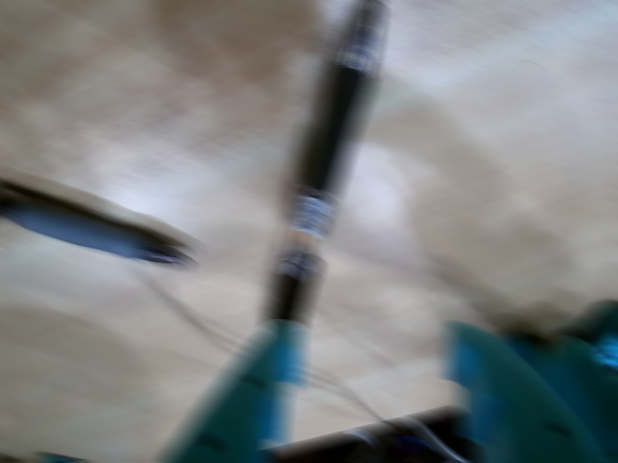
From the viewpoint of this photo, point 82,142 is 10.7cm away.
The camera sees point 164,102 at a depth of 10.1cm.
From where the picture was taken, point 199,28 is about 9.0cm away.
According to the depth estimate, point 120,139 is 10.7cm from the camera.
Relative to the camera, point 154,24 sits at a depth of 8.9cm.
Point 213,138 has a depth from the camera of 10.8cm.
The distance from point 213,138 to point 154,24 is 3.2cm.
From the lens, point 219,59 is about 9.4cm away.
